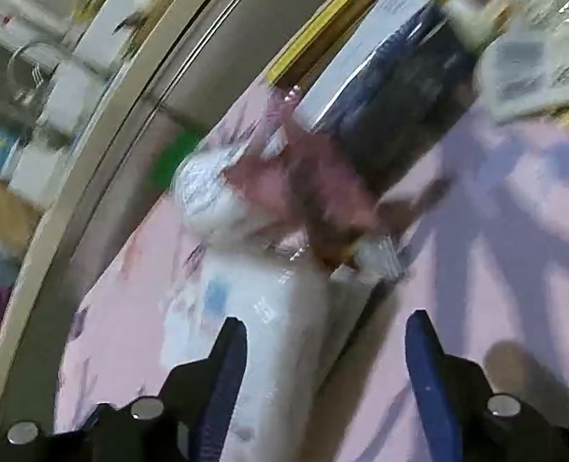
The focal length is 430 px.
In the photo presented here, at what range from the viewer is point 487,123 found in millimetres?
168

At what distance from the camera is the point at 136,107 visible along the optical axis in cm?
68.2

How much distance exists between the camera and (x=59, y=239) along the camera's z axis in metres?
0.774

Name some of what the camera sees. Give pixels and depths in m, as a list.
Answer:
- labelled packet [560, 51]: 0.139 m
- dark blue box [392, 93]: 0.184 m

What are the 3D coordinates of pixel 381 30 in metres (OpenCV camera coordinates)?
(0.043, -0.091, 0.175)

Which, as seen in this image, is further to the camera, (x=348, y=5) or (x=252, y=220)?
(x=252, y=220)

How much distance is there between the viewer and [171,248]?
0.446 metres

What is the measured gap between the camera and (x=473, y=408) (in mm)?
71

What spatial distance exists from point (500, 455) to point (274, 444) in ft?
0.388

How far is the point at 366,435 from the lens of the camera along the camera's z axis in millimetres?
158

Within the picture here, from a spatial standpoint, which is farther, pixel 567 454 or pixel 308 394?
pixel 308 394

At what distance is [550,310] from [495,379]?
3.0 cm

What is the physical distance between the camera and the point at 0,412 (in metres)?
0.995

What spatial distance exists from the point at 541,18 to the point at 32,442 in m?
0.227

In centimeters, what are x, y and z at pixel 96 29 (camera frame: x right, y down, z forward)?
(-53.9, -55.2, 102.1)

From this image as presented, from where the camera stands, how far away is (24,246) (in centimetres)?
126.3

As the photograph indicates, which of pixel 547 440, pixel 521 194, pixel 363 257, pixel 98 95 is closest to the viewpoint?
pixel 547 440

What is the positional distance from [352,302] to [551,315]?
0.087m
